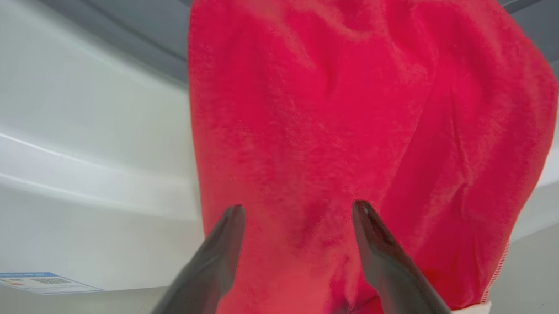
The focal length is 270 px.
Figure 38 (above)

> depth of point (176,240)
7.4 inches
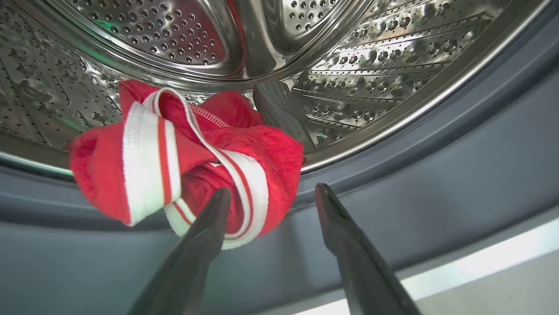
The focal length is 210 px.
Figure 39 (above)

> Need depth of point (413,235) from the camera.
4.4 inches
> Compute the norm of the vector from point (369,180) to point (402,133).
1.5 inches
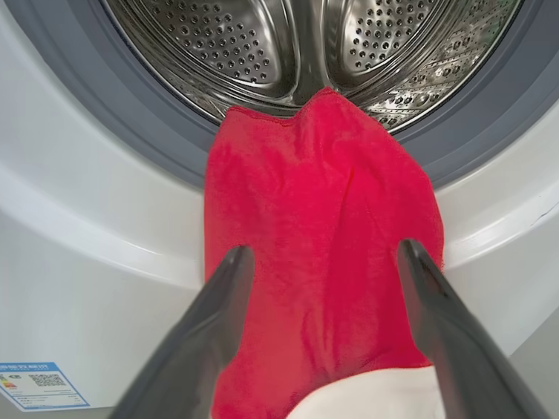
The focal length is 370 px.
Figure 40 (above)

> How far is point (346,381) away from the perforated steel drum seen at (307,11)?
17.3 inches
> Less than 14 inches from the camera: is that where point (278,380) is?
yes
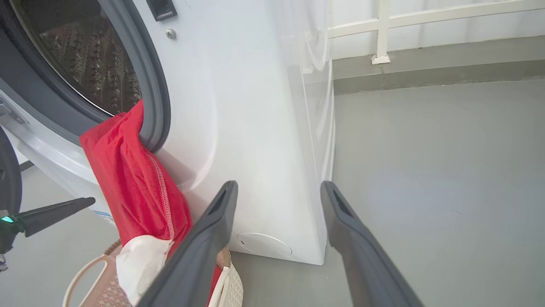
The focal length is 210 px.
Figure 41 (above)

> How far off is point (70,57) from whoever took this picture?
17.1 inches
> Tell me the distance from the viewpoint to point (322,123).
13.2 inches
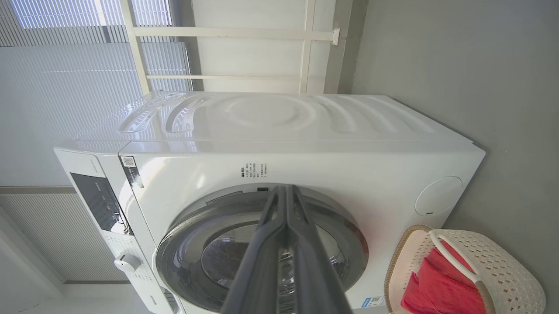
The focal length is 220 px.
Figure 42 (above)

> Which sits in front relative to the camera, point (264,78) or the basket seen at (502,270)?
the basket seen at (502,270)
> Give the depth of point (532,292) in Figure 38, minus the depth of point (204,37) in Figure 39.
2.7 inches
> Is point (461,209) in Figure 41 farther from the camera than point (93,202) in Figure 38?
yes
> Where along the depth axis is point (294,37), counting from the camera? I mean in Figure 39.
12.6 inches
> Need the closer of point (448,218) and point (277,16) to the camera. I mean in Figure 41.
point (277,16)
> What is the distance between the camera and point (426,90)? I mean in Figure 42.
22.1 inches
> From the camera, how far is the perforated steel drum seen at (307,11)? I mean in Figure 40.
18.5 inches
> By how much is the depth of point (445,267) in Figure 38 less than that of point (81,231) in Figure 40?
3.4 inches
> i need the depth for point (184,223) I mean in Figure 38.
6.4 inches
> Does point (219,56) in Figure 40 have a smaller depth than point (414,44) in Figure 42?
yes
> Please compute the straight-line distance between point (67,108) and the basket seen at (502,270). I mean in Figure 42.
64.4 inches
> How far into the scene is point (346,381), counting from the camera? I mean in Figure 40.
11.0 inches
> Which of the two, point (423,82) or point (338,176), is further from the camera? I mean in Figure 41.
point (423,82)
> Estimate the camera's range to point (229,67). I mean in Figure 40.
20.1 inches
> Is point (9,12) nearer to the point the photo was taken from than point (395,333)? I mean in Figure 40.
yes
